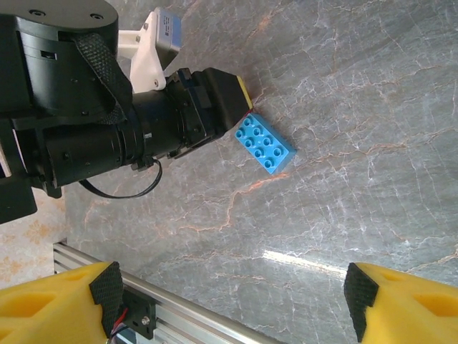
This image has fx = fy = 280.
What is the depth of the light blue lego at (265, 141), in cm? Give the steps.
Actual span ≈ 3.3 cm
Edges: (253, 154), (275, 131)
Span in pixels = sqrt((275 - 253)^2 + (154 - 131)^2) = 32 px
Distance = focal length * actual span / span in pixels = 280 * 3.3 / 32 = 28.9 cm
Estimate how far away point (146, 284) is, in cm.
47.2
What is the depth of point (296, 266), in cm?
29.9
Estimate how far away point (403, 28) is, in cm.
22.7
